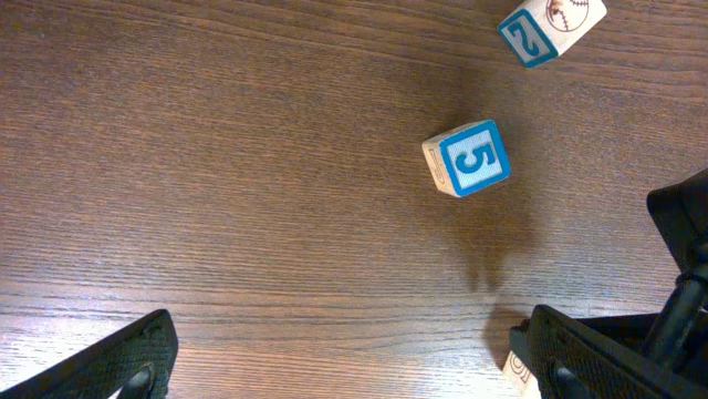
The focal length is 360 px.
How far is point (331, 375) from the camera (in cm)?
21.8
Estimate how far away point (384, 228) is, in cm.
20.8
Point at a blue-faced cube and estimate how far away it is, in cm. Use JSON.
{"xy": [466, 154], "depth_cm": 17.5}
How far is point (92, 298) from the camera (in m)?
0.20
